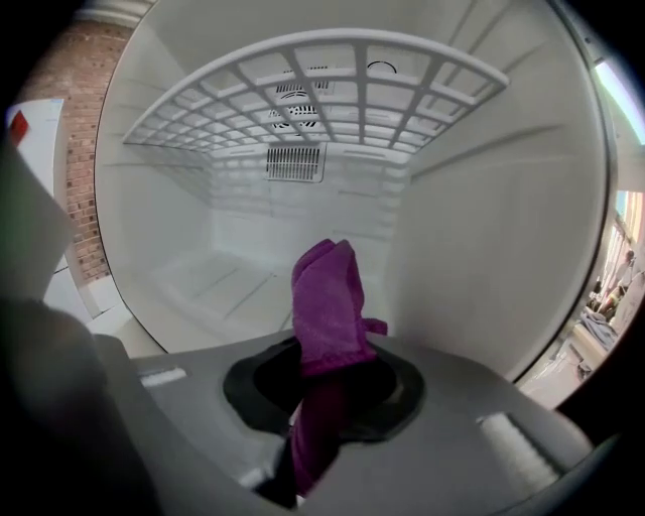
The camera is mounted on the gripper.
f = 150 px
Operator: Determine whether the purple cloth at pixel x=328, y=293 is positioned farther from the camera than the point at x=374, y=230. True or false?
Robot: False
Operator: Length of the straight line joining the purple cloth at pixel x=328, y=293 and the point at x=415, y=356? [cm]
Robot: Just about 6.3 cm.
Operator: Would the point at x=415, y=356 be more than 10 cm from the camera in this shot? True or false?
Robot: False
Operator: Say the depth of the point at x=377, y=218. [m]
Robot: 0.205 m from the camera.
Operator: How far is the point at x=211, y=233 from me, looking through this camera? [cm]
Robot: I'd estimate 26.9 cm.
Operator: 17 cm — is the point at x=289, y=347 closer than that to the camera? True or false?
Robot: True
